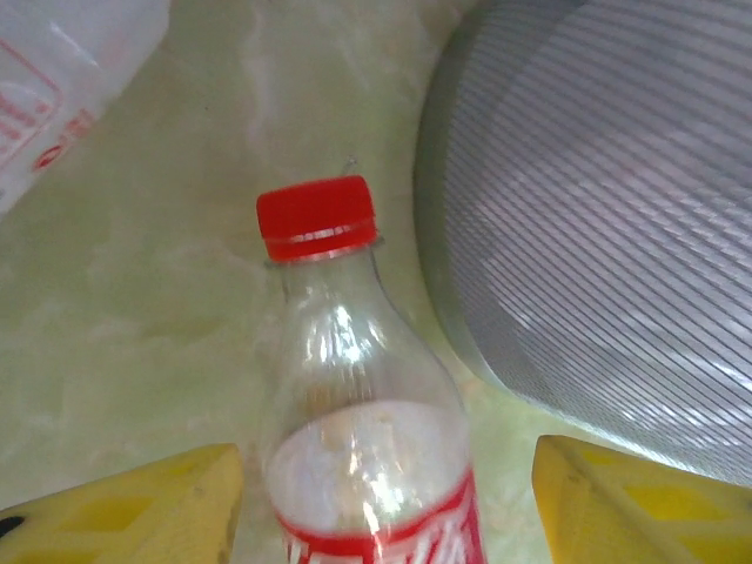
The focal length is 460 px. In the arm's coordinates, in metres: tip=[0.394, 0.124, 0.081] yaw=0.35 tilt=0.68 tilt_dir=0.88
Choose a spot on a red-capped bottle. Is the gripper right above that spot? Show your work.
Red-capped bottle: at (369, 481)
Spot straight below the gripper: (265, 377)
Gap right in the image ~ 0.003 m
Gap up in the image ~ -0.012 m
Image right, in the arm's axes = (cos(yaw), sin(yaw)) = (cos(0.35), sin(0.35)) = (0.939, 0.343)
Image up, in the arm's axes = (-sin(yaw), cos(yaw)) = (-0.343, 0.939)
Move = gap right * image right + gap up * image up = 0.003 * (0.939, 0.343) + (-0.012) * (-0.343, 0.939) = (0.007, -0.010) m
New position = tip + move = (0.394, 0.124) + (0.007, -0.010) = (0.401, 0.114) m
Distance to move = sqrt(0.007**2 + (-0.010)**2) = 0.012 m
Lined up (within 0.02 m)? 0.012 < 0.02, so yes
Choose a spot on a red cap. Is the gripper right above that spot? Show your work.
Red cap: at (314, 217)
Spot straight below the gripper: (265, 377)
Gap right in the image ~ -0.003 m
Gap up in the image ~ 0.050 m
Image right, in the arm's axes = (cos(yaw), sin(yaw)) = (cos(0.35), sin(0.35)) = (0.939, 0.343)
Image up, in the arm's axes = (-sin(yaw), cos(yaw)) = (-0.343, 0.939)
Move = gap right * image right + gap up * image up = -0.003 * (0.939, 0.343) + 0.050 * (-0.343, 0.939) = (-0.020, 0.046) m
New position = tip + move = (0.394, 0.124) + (-0.020, 0.046) = (0.374, 0.170) m
Distance to move = sqrt((-0.020)**2 + 0.046**2) = 0.050 m
Lined up (within 0.02 m)? 0.050 >= 0.02, so no
